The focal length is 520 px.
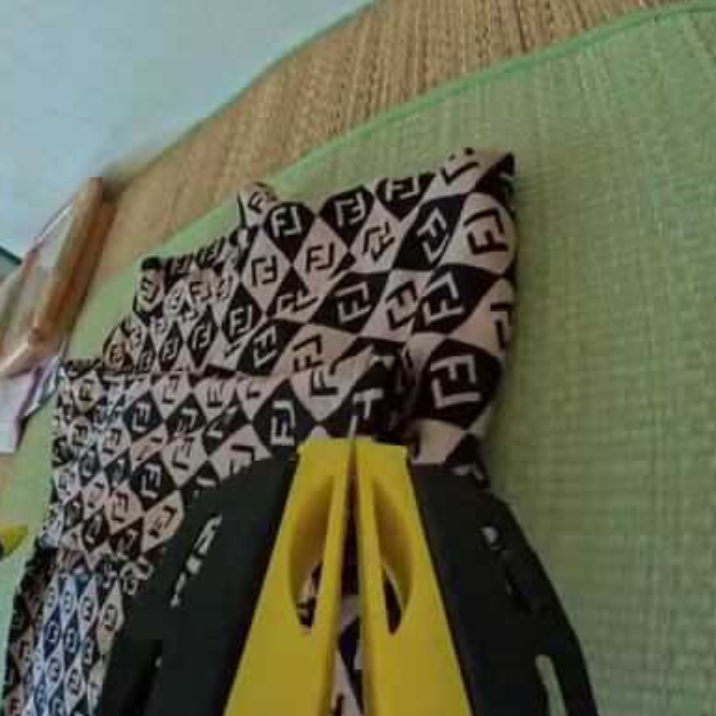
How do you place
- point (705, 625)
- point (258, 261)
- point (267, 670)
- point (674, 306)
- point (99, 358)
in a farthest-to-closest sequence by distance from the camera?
point (99, 358) > point (258, 261) > point (674, 306) > point (705, 625) > point (267, 670)

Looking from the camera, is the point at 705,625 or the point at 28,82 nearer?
the point at 705,625

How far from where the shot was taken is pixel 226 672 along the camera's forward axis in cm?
6.2

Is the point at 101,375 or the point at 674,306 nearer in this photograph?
the point at 674,306

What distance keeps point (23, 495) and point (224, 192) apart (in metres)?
0.45

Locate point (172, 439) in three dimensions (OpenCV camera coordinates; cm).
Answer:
(-12.3, 5.1, 33.1)

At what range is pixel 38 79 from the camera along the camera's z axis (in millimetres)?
614

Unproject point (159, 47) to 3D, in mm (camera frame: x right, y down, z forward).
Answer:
(-238, -393, 575)

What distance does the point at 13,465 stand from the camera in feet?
2.15

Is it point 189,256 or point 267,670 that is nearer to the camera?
point 267,670

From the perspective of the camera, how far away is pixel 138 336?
1.542 ft

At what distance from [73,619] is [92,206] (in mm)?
620

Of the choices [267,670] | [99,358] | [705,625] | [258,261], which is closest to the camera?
[267,670]

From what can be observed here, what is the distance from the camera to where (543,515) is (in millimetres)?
181

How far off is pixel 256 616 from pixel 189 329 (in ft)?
1.19

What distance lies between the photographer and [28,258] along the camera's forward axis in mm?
907

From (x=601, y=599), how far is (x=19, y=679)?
0.53m

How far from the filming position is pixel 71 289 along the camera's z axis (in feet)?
2.26

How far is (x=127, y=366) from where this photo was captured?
476 mm

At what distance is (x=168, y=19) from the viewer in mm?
539

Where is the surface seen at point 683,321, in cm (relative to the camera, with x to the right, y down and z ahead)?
(12.2, -1.8, 17.7)

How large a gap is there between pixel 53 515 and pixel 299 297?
30.9 cm
